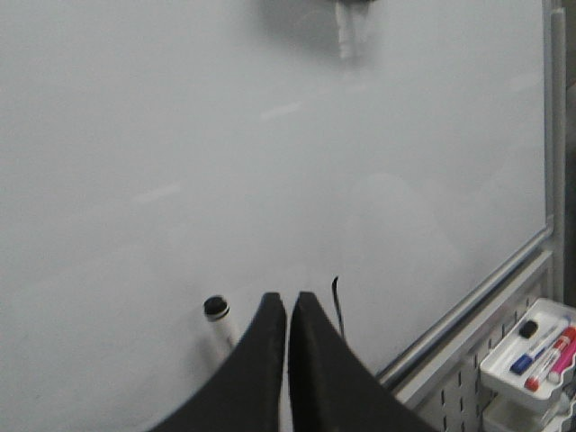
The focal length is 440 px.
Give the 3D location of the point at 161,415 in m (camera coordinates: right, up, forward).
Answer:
(-0.076, -0.130, 0.269)

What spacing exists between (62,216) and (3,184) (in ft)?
0.100

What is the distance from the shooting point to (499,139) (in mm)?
507

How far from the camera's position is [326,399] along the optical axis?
2.70 inches

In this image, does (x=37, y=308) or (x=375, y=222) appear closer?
(x=37, y=308)

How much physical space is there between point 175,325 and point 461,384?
43.2 cm

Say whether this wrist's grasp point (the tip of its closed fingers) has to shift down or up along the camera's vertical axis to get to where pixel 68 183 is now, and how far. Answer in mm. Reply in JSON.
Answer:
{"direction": "up", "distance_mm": 41}

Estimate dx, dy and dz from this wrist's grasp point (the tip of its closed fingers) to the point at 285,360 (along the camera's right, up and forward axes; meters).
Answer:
(-0.001, -0.021, 0.033)

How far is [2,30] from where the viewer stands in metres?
0.200

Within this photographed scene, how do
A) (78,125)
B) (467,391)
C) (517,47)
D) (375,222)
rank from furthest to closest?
(467,391), (517,47), (375,222), (78,125)

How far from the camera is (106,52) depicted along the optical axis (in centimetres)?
22.9

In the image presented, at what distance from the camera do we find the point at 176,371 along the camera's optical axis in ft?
0.890

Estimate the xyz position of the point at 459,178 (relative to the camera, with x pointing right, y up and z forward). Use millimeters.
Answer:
(174, 20, 455)

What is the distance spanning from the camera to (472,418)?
0.596m

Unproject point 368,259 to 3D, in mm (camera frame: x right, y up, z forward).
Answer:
(67, -52, 374)

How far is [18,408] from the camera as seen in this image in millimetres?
225

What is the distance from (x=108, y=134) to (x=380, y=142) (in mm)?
217

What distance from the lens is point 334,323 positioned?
357mm

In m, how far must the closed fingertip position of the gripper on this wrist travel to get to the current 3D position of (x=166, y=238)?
0.164

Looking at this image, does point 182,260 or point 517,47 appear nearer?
point 182,260

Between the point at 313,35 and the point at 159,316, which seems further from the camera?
the point at 313,35

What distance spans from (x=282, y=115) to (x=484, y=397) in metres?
0.525

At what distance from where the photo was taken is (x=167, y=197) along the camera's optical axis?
262 mm

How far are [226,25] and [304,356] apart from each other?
0.235m

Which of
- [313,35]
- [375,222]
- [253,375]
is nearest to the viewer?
[253,375]

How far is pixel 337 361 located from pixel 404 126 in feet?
1.098

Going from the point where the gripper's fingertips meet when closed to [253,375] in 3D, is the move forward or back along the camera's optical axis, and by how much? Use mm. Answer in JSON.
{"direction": "back", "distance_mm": 41}
